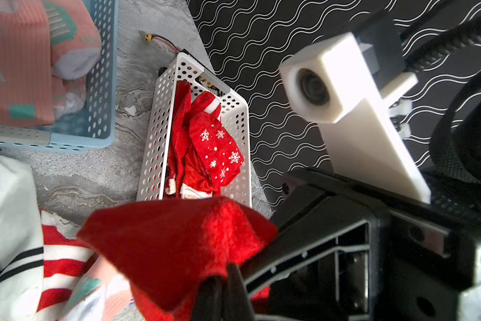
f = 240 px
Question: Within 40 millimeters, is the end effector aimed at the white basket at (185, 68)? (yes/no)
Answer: No

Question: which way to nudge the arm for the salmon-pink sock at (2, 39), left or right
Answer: Left

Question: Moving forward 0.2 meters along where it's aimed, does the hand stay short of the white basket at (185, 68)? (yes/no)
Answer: Yes

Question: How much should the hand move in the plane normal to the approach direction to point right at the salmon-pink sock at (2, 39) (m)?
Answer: 0.238 meters left; 0.068 meters up

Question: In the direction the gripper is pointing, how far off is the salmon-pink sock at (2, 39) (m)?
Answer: 0.211 meters

